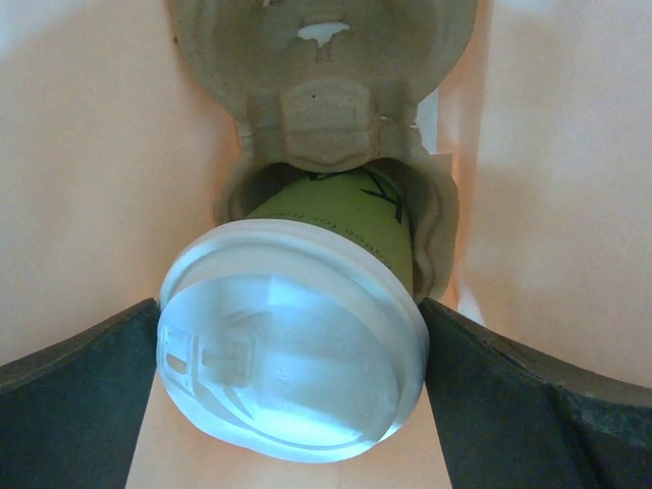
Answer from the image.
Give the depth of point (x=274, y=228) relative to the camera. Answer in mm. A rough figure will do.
116
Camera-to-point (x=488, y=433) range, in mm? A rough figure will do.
95
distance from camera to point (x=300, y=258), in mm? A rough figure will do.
114
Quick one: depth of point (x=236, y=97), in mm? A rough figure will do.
191
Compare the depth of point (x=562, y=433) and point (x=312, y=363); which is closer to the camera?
point (x=562, y=433)
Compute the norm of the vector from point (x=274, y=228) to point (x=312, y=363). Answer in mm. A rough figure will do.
37
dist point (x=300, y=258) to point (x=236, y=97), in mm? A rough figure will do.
108
